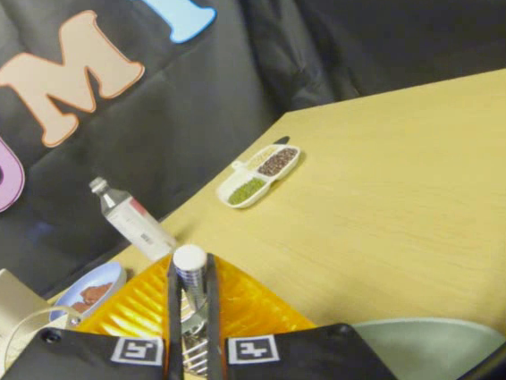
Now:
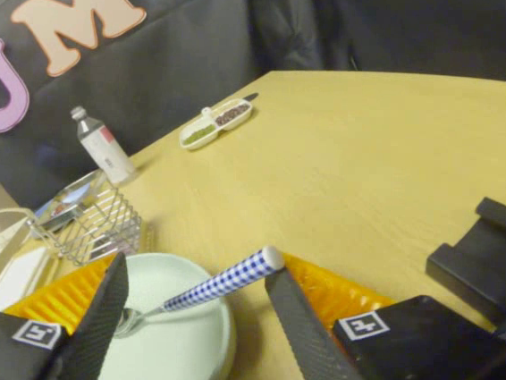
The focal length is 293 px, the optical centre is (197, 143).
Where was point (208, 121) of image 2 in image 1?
[248, 174]
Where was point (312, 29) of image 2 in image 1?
[316, 63]
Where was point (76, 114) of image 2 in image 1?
[96, 186]
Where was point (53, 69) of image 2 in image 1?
[48, 138]
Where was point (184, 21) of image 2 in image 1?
[186, 72]
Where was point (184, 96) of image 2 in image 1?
[200, 152]
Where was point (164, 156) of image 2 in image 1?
[206, 221]
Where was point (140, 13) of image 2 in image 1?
[138, 68]
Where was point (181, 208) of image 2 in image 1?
[291, 281]
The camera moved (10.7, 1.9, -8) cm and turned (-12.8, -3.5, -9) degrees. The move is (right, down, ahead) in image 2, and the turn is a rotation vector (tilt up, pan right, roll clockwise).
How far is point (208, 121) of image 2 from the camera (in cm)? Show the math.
Same point in image 1: (248, 174)
Lens distortion: too large to triangulate
Depth: about 63.4 cm
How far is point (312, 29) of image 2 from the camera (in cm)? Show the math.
Same point in image 1: (316, 63)
Lens distortion: too large to triangulate
Depth: about 79.7 cm
